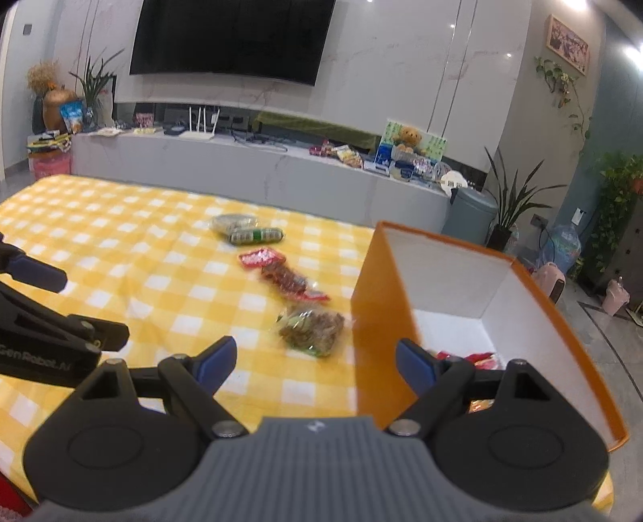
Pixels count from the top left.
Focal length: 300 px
Need depth of point (342, 388) from the camera.
0.9 ft.
I want to know how far point (146, 327) is from the camera.
0.9 ft.
Checking: how far is point (201, 68) from my camera right now?
4.3 ft.
Checking: how far is point (272, 195) from my camera right now?
5.1 ft.
Which one's further back, point (333, 97) or point (540, 315)?
Point (333, 97).
What's the z-distance of point (192, 108) from the camera?
4.9 ft.
